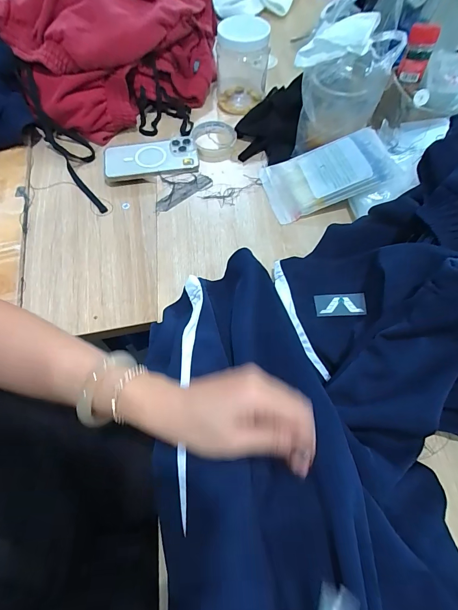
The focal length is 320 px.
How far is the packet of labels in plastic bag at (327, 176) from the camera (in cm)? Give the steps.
Edges: (268, 200), (388, 152)
Actual size ≈ 19.3 cm
Size in the image = √((388 − 268)² + (200 − 152)²) = 129 px
Distance = focal length × actual size / size in the image = 320 × 19.3 / 129 = 47.9 cm
